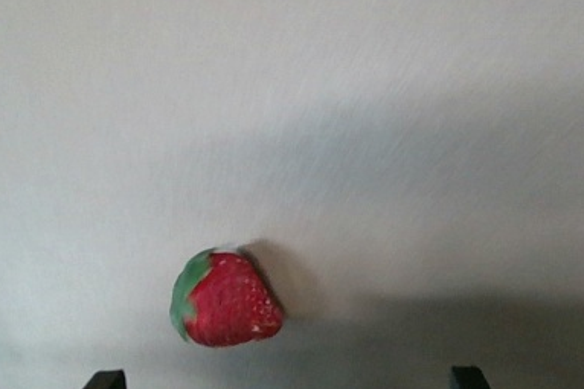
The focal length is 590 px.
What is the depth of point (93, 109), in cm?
24.4
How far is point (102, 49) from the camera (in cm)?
23.4
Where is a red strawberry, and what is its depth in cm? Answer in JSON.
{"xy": [224, 307], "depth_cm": 20.0}
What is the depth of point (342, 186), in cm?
18.3
